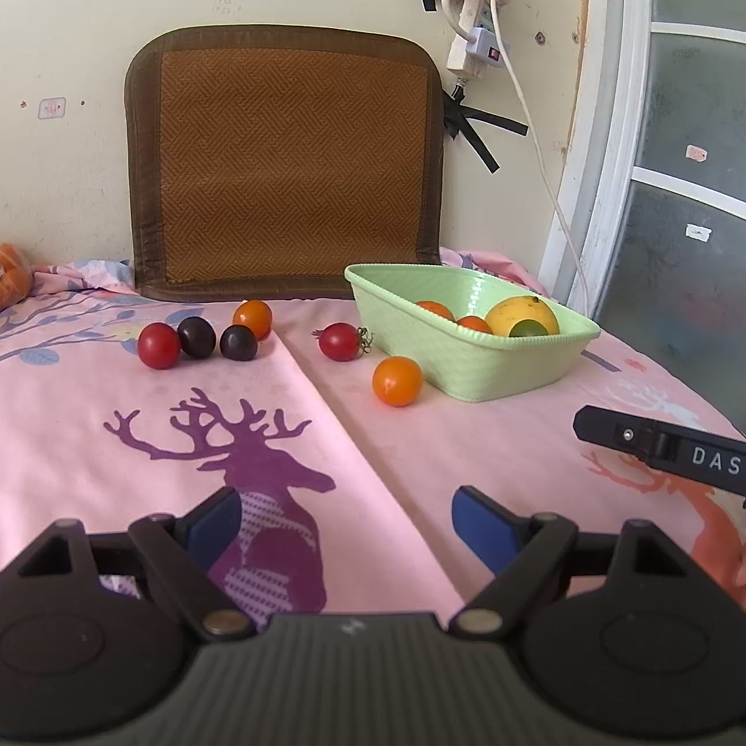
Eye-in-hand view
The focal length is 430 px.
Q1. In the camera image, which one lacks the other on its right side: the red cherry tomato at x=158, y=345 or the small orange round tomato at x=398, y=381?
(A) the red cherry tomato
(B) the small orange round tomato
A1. B

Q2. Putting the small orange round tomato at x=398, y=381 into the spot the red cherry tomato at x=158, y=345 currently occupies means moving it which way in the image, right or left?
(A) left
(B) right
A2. A

